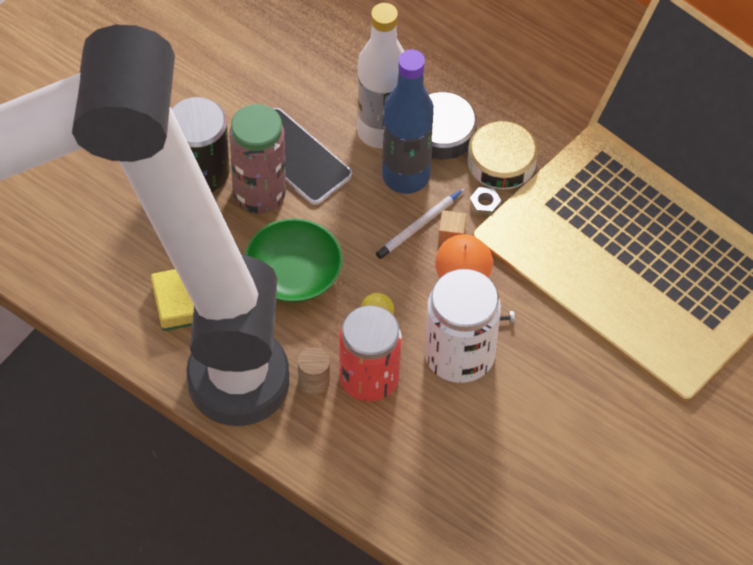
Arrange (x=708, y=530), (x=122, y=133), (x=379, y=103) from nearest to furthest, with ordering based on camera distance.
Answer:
(x=122, y=133) → (x=708, y=530) → (x=379, y=103)

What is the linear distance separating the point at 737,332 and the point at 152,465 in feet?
3.571

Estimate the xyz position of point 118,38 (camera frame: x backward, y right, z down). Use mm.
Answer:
(-2238, -248, -235)

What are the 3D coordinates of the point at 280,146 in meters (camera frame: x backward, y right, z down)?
(-2.761, -0.114, -0.161)

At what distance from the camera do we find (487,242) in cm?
282.9

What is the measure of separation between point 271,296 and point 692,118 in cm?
59.9

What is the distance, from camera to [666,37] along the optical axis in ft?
9.286

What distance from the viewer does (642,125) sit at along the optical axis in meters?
2.880

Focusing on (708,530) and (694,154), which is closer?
(708,530)

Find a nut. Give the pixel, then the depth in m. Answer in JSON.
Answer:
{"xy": [485, 196], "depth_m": 2.870}

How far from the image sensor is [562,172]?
2.886 m

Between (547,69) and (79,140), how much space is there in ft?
2.979

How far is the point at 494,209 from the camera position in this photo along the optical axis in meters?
2.854

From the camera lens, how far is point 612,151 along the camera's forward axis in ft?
9.526

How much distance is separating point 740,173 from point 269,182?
569 mm

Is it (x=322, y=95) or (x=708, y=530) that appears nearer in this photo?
(x=708, y=530)

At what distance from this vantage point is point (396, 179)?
9.374 ft

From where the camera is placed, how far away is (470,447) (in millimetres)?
2692
